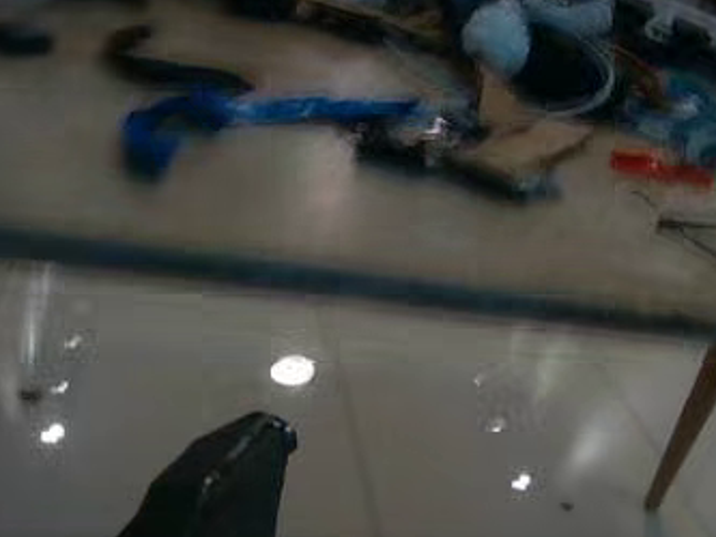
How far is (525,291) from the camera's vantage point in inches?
14.80

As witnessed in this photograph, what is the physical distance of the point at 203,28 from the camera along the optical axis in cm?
61.1

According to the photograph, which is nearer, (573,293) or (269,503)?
(269,503)

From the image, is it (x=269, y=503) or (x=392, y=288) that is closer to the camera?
(x=269, y=503)

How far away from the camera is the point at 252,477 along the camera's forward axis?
0.337 ft

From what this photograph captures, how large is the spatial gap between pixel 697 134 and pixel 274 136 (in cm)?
33.6

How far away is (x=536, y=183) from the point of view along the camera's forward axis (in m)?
0.478

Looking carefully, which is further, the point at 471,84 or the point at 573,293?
the point at 471,84

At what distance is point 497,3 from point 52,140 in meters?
0.344

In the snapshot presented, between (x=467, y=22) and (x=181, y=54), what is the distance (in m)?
0.202

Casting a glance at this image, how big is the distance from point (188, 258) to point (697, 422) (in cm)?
109.5

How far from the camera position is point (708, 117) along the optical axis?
0.677 meters

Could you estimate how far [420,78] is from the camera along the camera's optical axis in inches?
24.16

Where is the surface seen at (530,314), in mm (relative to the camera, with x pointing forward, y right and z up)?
(376, 75, -20)

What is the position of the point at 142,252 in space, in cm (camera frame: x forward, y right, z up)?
(35.6, -8.1, 0.6)

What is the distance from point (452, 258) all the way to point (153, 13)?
328mm

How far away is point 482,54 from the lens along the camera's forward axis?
0.613 metres

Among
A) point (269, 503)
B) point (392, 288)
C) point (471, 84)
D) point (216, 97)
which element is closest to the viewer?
point (269, 503)

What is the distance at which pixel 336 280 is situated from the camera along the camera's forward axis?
366mm

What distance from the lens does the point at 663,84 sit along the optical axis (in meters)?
0.669

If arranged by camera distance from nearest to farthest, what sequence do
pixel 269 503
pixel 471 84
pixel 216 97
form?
1. pixel 269 503
2. pixel 216 97
3. pixel 471 84

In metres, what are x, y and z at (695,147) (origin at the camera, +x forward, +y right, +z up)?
(0.606, 0.240, 0.088)

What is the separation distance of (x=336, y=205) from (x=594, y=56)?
0.283 m
